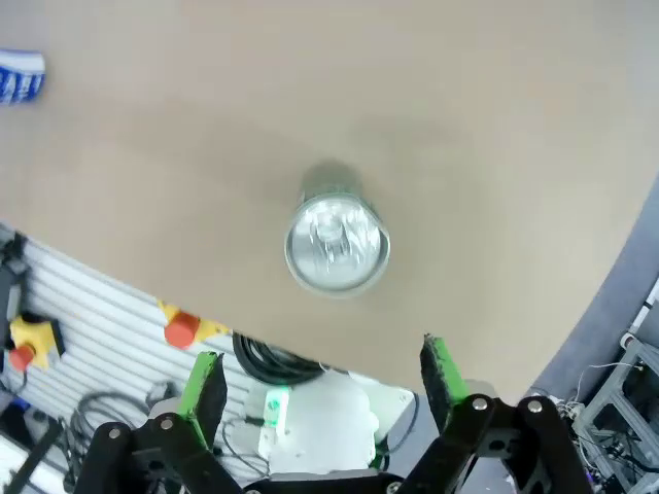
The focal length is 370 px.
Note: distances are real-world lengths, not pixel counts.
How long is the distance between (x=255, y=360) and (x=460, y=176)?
360mm

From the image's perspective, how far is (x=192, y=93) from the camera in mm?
272

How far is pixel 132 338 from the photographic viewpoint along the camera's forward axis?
52.0 cm

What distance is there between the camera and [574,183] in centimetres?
30.7

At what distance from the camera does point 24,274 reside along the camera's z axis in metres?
0.46

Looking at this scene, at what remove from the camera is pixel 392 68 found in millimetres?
270

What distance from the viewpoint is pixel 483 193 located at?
0.31m

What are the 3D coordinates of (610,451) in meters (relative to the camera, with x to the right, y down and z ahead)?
(1.582, 1.101, 1.422)

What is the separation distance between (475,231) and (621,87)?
23.4 centimetres

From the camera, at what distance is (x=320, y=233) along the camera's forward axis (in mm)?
179

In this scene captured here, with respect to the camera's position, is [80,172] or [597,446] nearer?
[80,172]

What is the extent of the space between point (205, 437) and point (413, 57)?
29.4cm

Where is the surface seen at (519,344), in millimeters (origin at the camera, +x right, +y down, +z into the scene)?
(218, 101, 375)

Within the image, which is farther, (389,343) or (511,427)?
(389,343)

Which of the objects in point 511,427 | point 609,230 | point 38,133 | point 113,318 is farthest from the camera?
point 113,318

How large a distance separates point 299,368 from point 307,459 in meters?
0.13

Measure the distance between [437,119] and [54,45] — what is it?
14.44 inches

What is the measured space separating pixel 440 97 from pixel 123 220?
0.998ft

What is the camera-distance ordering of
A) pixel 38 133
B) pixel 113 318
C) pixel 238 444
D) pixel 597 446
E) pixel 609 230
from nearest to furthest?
1. pixel 38 133
2. pixel 609 230
3. pixel 113 318
4. pixel 238 444
5. pixel 597 446

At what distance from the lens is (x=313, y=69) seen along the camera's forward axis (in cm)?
26.9

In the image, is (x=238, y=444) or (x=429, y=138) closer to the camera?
(x=429, y=138)

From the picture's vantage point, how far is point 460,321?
35.9 cm

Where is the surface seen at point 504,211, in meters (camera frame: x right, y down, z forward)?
(0.164, -0.041, 0.317)
